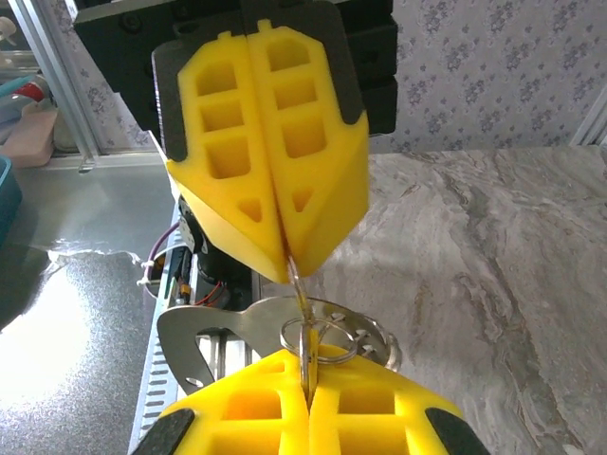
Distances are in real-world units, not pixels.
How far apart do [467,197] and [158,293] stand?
0.505m

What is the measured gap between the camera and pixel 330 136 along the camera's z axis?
0.088m

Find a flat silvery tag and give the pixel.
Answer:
(180, 334)

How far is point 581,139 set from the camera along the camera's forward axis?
0.811 m

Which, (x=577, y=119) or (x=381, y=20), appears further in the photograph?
(x=577, y=119)

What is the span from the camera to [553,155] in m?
0.727

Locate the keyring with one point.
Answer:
[296,289]

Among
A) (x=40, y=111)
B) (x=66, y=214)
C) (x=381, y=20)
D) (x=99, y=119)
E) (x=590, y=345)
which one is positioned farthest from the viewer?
(x=40, y=111)

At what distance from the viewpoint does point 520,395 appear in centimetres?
39.0

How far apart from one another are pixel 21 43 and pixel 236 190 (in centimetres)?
111.8

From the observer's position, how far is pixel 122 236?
1.770ft

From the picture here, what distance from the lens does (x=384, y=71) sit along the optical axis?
0.139m

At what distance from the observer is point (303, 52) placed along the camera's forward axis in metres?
0.098

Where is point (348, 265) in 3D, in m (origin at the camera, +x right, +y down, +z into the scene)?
(0.060, 0.052, 0.513)

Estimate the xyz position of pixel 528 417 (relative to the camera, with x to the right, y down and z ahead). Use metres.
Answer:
(0.229, 0.194, 0.375)

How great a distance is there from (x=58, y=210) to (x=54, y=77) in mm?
216

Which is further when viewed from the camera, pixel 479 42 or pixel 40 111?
pixel 40 111

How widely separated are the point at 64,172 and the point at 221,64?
68.5cm

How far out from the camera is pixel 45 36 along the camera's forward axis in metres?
0.540
